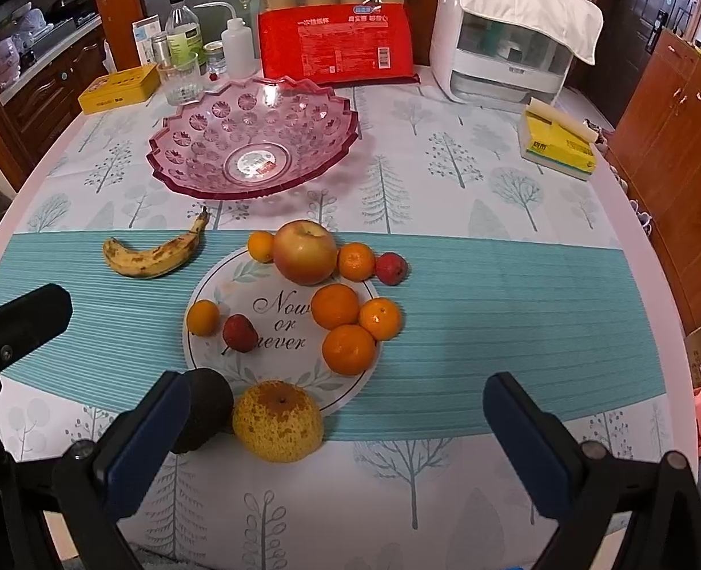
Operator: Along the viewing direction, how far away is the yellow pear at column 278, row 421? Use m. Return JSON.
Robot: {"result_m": 0.237}
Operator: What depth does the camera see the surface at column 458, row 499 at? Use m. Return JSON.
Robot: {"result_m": 0.261}
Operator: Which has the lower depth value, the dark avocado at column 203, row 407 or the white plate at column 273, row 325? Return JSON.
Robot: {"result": "dark avocado"}
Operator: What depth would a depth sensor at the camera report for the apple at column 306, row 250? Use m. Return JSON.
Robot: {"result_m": 0.319}
